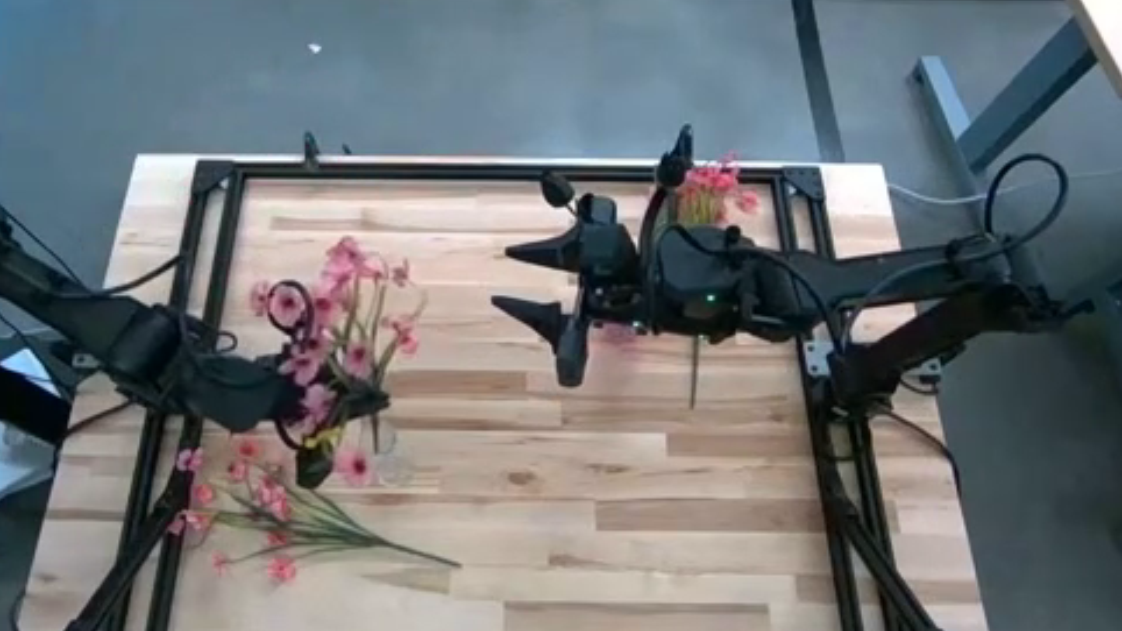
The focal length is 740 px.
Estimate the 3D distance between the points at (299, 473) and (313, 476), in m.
0.02
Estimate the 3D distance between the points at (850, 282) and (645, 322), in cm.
17.7
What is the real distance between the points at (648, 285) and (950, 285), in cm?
25.4
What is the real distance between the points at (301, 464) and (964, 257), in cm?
62.1
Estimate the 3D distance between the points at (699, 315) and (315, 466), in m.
0.37
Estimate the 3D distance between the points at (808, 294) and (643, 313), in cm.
13.9
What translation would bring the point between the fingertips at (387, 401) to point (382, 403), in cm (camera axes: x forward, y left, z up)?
-1.2, 0.3, -0.1
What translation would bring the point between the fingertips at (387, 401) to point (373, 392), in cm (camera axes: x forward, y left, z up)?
-1.3, 1.3, 1.2
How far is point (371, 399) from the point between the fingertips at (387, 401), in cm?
2.5
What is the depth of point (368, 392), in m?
0.78
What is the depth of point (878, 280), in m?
0.64
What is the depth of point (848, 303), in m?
0.65
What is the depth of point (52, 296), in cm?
66.9
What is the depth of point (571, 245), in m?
0.70
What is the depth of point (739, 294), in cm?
61.9
